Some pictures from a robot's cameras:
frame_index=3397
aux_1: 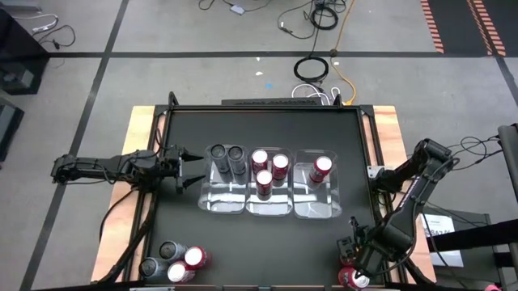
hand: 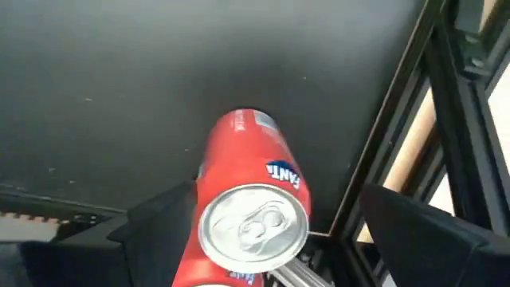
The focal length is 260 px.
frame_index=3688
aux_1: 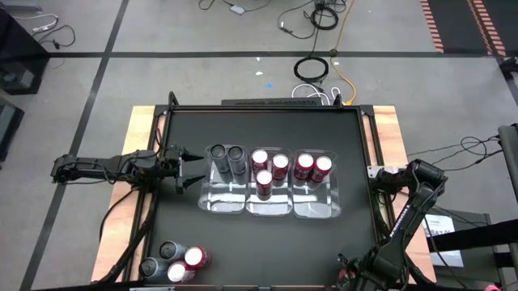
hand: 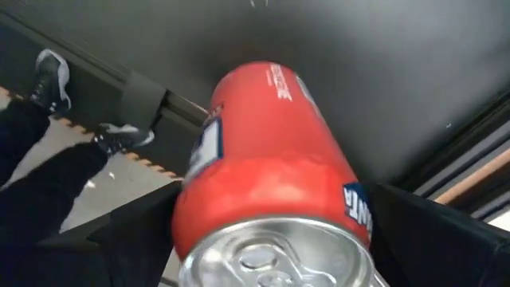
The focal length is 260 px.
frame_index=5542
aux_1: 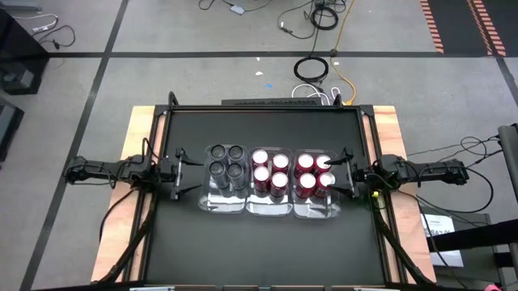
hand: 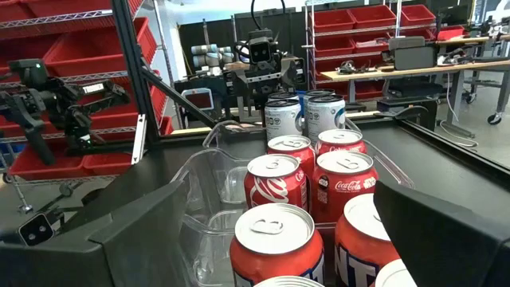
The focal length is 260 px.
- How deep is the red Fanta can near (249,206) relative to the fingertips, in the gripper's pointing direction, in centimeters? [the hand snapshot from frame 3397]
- 1.6 cm
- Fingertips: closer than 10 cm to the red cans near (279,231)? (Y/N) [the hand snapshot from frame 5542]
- Y
